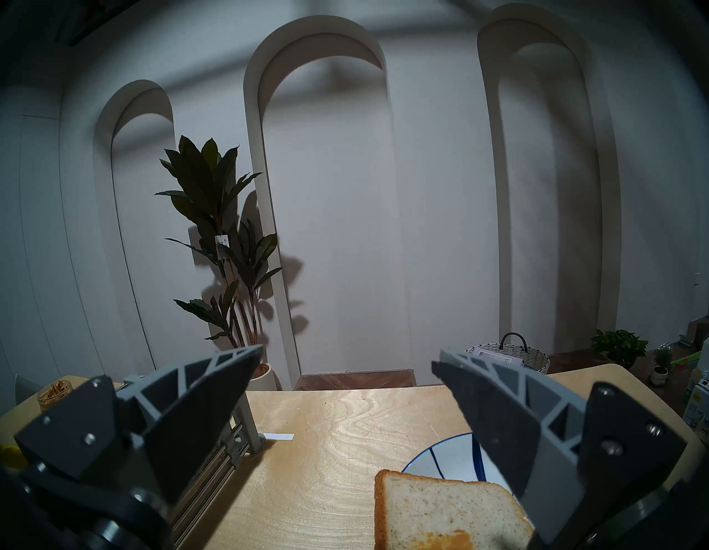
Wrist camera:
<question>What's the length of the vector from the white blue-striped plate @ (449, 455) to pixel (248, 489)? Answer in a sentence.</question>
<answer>In the real scene, the white blue-striped plate @ (449, 455) and pixel (248, 489) are separated by 21.5 cm, point to point.</answer>
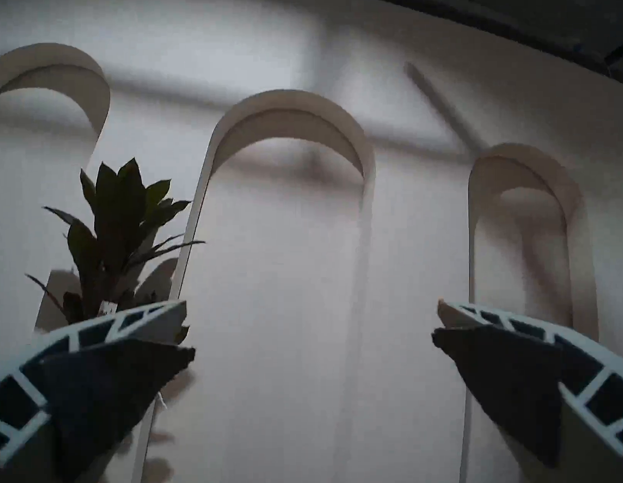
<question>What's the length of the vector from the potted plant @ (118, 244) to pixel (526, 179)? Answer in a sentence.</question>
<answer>In the real scene, the potted plant @ (118, 244) and pixel (526, 179) are separated by 219.6 cm, point to point.</answer>
